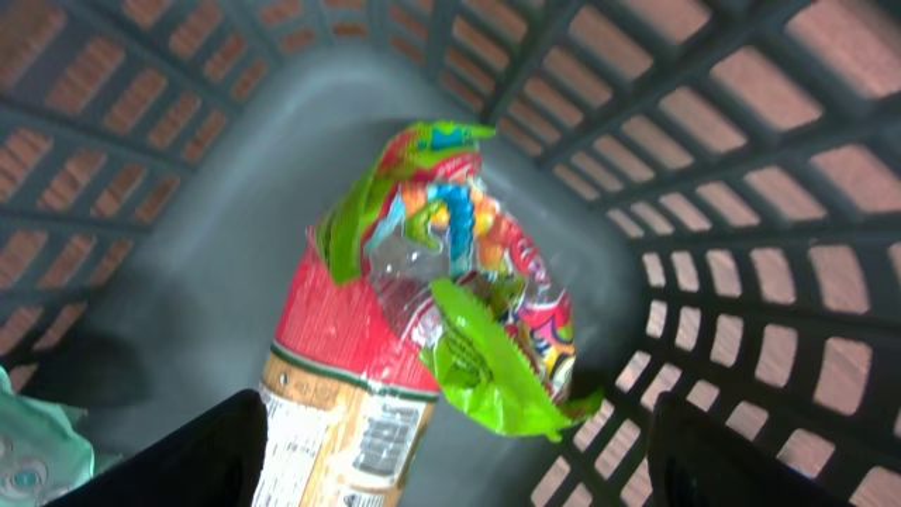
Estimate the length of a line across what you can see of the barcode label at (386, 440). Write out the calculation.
True size ≈ 2.5 cm
Endpoints: (363, 434), (410, 448)
Apparent size = sqrt((410 - 363)^2 + (448 - 434)^2) = 49 px
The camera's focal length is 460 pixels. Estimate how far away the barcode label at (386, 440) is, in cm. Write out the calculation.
Depth = focal length * true size / apparent size = 460 * 2.5 / 49 = 23.5 cm
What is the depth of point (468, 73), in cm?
19.8
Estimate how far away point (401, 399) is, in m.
0.217
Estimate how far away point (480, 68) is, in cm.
18.7
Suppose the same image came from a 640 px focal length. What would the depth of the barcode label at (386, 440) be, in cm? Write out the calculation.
Depth = focal length * true size / apparent size = 640 * 2.5 / 49 = 32.7 cm
